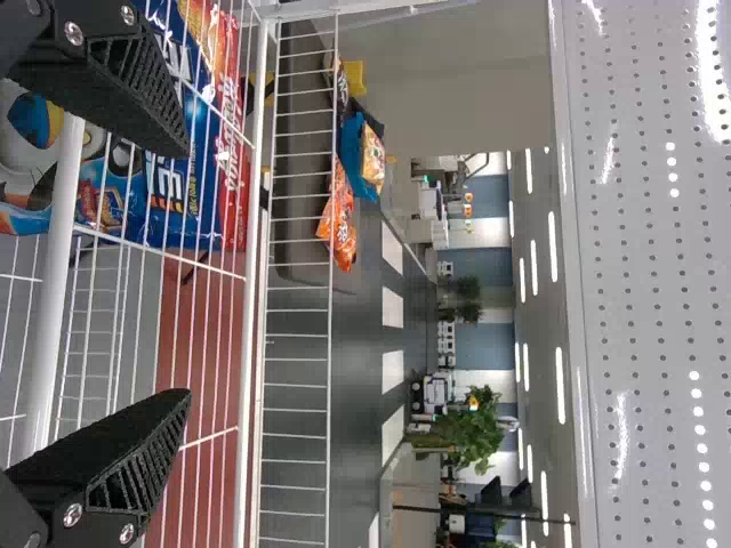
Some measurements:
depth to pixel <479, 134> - 205.3 cm
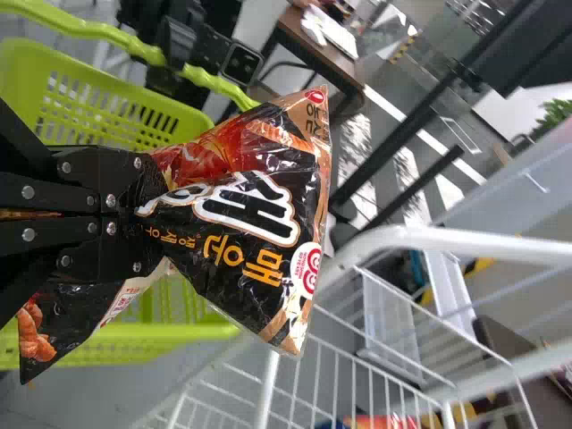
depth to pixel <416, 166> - 411.5 cm
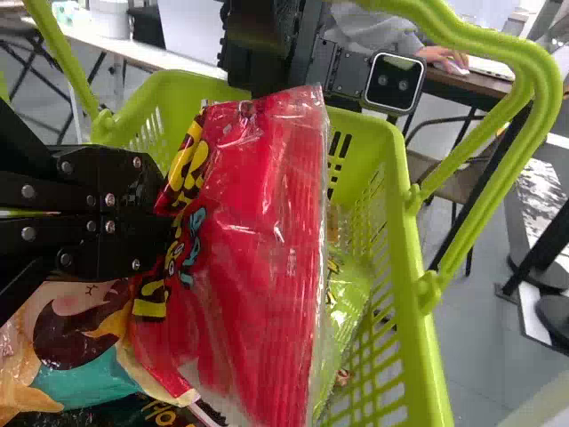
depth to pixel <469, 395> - 125.9 cm
